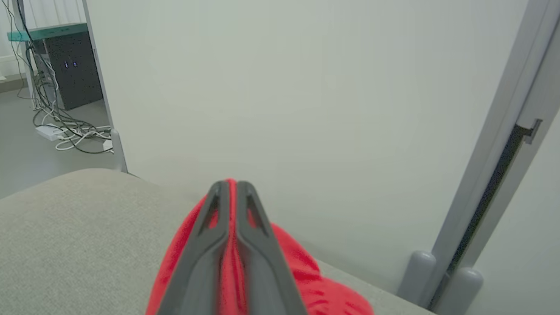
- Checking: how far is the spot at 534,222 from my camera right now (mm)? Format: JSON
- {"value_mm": 444}
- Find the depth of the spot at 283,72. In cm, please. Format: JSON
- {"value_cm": 55.3}
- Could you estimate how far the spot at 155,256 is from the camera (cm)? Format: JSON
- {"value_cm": 32.2}
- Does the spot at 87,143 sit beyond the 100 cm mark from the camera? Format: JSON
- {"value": true}
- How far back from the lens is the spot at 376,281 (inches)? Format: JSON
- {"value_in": 24.2}
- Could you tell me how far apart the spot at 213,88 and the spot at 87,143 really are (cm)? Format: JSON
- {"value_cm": 108.5}
